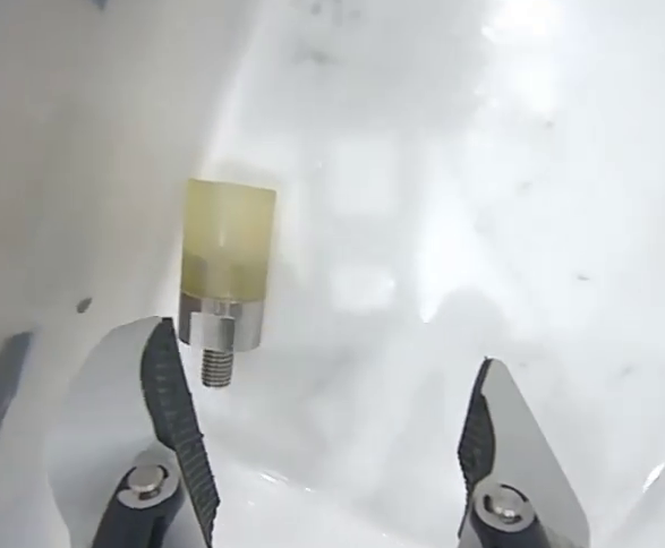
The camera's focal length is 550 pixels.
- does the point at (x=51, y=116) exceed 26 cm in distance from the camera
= No
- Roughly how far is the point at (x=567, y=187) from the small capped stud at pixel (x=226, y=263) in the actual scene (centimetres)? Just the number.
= 9.6
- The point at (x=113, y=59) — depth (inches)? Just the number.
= 4.6
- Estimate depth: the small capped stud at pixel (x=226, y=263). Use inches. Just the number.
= 5.9
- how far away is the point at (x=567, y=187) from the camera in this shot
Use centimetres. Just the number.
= 15.6
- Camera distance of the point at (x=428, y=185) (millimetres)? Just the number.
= 161
